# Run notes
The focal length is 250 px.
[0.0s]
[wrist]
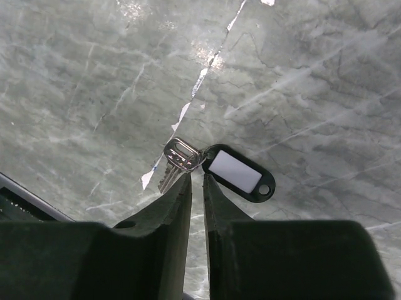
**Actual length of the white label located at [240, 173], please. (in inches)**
Roughly 1.2 inches at its longest.

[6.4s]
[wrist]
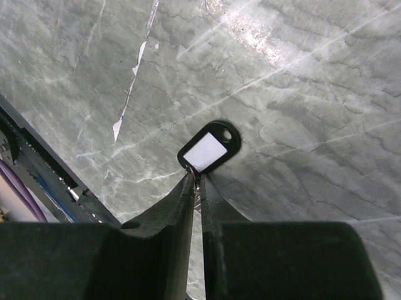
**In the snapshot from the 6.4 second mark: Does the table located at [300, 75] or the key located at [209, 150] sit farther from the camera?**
It's the key.

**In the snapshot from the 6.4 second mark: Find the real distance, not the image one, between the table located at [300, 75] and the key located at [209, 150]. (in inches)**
About 2.4 inches apart.

